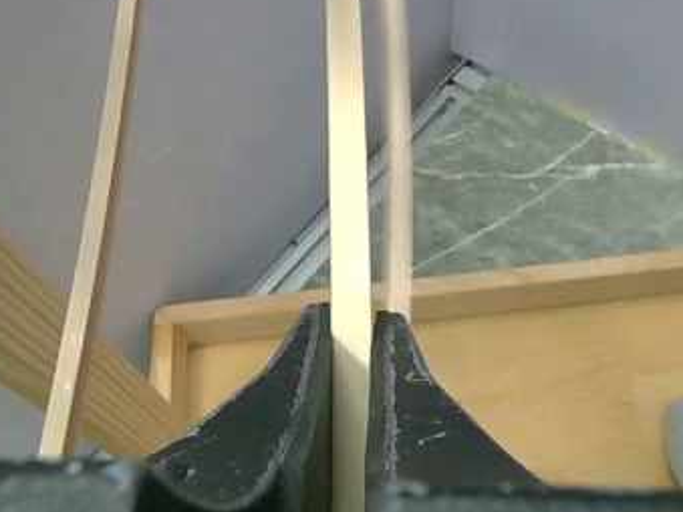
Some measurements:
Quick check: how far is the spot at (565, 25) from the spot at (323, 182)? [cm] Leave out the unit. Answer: 25.2
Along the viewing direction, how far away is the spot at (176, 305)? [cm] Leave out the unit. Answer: 61.0
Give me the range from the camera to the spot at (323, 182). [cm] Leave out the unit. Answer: 71.3
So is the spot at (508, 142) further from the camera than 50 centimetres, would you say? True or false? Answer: True.
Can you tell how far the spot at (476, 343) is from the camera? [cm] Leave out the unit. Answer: 61.6
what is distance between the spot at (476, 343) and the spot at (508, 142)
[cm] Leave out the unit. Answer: 20.4
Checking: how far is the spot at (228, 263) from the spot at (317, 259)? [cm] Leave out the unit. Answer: 8.1
